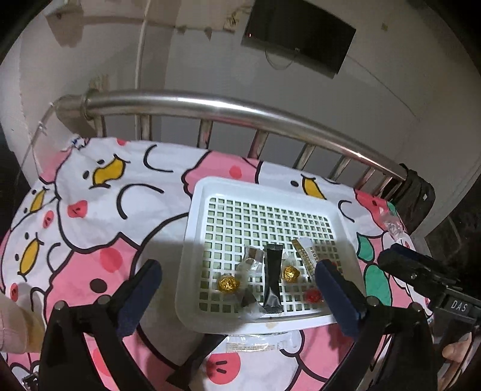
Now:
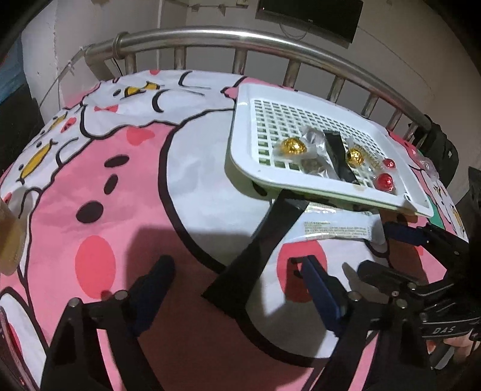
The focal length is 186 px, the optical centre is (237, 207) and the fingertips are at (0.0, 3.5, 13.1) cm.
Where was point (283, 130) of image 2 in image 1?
[227, 249]
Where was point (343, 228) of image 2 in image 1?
[258, 346]
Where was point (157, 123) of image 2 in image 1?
[122, 239]
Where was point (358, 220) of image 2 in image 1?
[273, 338]
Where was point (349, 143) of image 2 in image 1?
[292, 250]
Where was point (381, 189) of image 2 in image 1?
[307, 303]
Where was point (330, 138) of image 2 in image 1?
[270, 254]
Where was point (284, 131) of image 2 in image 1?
[228, 250]
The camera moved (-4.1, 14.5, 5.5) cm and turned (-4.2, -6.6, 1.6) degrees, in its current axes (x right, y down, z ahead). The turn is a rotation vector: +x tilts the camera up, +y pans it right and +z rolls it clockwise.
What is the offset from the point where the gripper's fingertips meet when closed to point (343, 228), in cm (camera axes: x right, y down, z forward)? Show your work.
Same point in image 1: (258, 346)
Lens distortion: too large to triangulate
Depth by eye ≈ 14.4 cm
Right of the camera ≈ 9.3 cm
Down from the camera ≈ 1.8 cm
From the fingertips = (right, down, depth) - fingertips = (9.3, 1.8, 14.4) - (0.0, 3.5, 13.1) = (9.3, -1.7, 1.3) cm
If I closed now, would that point be between the fingertips? no
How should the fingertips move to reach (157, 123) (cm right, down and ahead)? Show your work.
Same point in image 1: (122, 239)
Lens distortion: too large to triangulate
Depth by eye ≈ 20.7 cm
Right of the camera ≈ -10.5 cm
Down from the camera ≈ -11.0 cm
From the fingertips = (right, down, depth) - fingertips = (-10.5, -11.0, 20.7) - (0.0, 3.5, 13.1) = (-10.5, -14.5, 7.6) cm
If I closed now, would that point be between the fingertips? no
